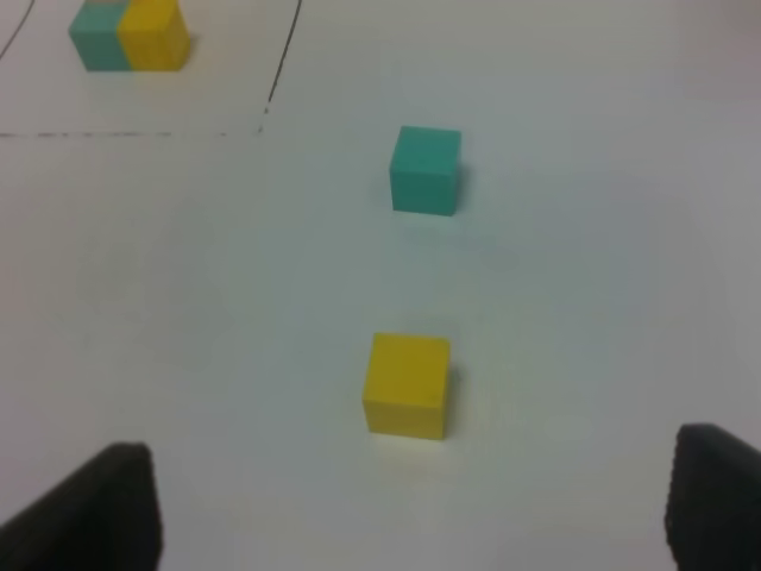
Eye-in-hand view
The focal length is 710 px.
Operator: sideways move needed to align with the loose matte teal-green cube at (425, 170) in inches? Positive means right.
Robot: 0.9
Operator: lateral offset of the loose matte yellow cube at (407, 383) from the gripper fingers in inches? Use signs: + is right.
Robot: 0.4
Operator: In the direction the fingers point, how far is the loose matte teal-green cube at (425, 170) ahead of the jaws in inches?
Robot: 11.9
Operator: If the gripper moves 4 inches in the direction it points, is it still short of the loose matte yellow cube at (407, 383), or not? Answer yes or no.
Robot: yes
